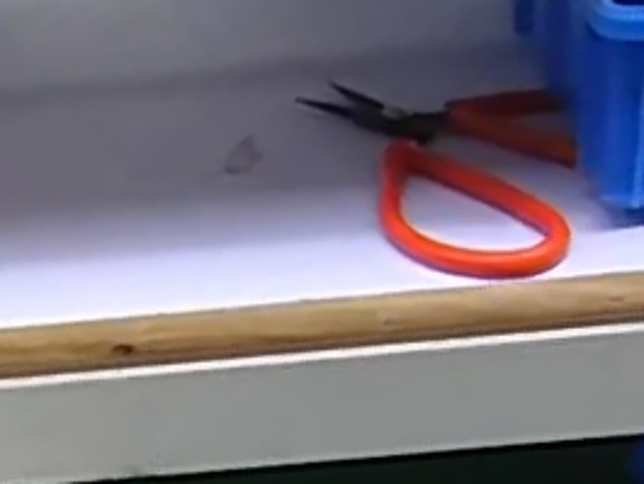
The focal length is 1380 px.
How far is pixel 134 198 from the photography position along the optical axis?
44.8cm

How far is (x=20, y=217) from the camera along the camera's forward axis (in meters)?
0.459

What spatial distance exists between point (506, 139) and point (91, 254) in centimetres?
13.4

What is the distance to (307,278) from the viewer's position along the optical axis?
39.9 cm

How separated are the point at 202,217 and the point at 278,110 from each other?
0.057 meters

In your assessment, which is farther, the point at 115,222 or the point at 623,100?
the point at 115,222

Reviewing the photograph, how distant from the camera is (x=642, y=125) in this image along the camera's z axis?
0.367 m

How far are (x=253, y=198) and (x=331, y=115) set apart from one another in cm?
4.9

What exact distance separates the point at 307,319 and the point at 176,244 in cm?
6.4

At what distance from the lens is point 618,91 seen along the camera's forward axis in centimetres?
36.4

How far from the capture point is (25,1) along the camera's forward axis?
605mm

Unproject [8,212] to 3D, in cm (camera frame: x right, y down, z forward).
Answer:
(-10.2, -1.0, 46.1)

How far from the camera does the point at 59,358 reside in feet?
1.274

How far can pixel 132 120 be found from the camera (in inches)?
19.27

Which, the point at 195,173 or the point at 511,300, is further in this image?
the point at 195,173

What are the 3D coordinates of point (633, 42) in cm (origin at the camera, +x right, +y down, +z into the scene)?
(8.0, -5.1, 35.2)

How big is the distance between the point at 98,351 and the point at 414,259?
3.58 inches

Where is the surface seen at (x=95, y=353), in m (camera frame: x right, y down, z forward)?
(-0.062, 0.031, 0.386)

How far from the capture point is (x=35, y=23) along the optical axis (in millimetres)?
602

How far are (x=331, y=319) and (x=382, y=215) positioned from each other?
1.60 inches
